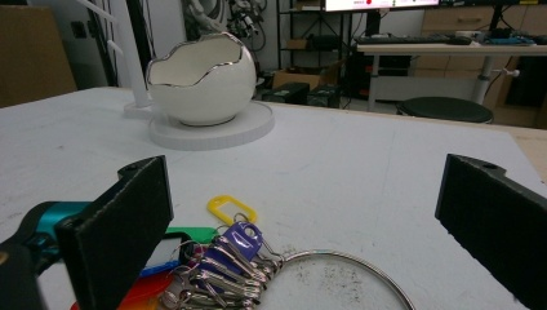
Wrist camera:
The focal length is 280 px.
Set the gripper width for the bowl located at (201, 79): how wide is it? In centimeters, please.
It's about 12.4 centimeters across.
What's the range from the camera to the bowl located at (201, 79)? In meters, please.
The bowl located at (201, 79) sits about 0.297 meters away.
